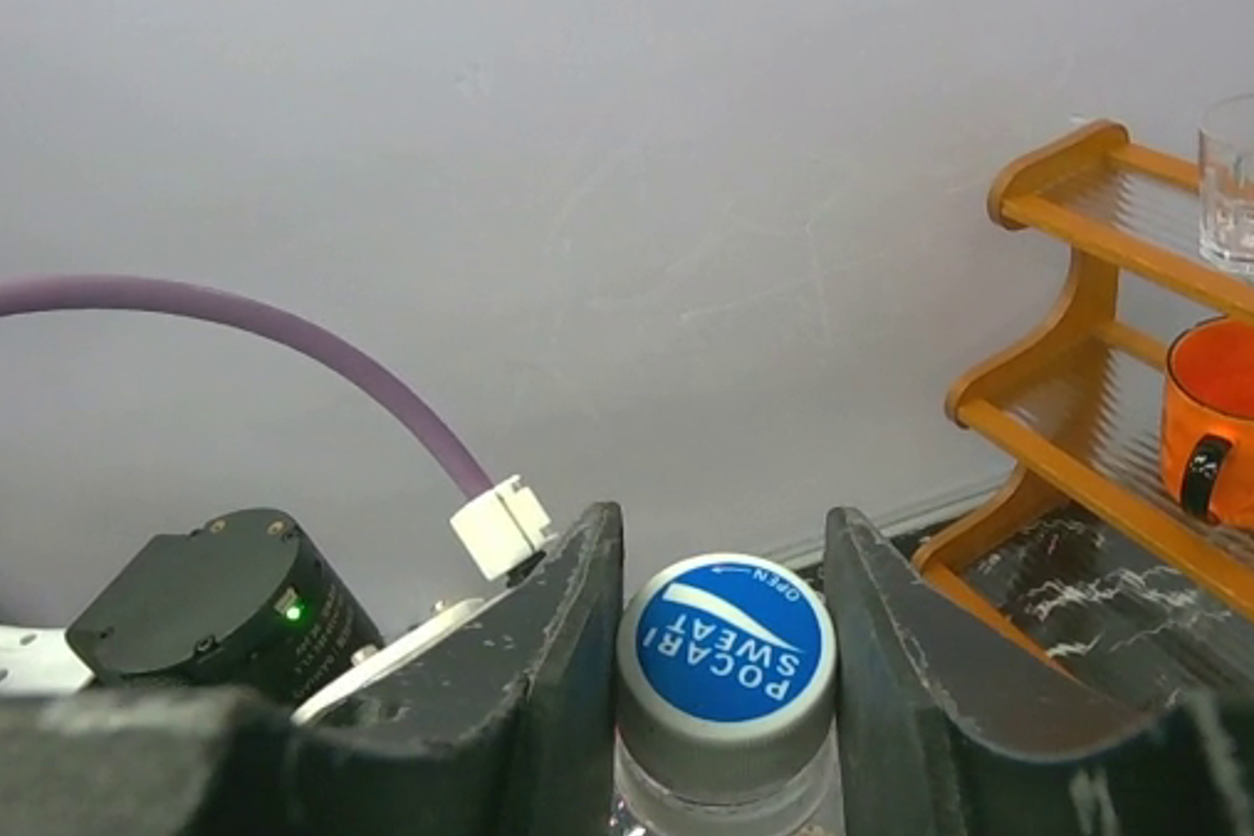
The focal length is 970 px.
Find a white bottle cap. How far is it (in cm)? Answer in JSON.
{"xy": [723, 639], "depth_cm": 12.0}
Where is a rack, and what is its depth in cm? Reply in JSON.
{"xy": [1069, 401], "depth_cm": 69.8}
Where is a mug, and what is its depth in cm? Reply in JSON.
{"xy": [1252, 414], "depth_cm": 51.0}
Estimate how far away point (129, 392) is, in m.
0.609
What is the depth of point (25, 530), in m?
0.644
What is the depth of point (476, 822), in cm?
6.2
